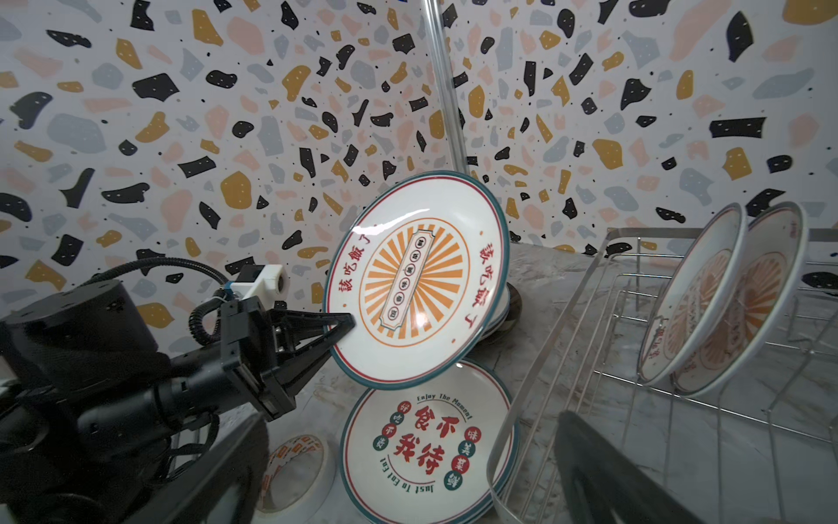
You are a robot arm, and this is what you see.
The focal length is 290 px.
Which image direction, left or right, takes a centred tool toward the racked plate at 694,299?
right

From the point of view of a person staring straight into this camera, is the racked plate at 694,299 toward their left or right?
left

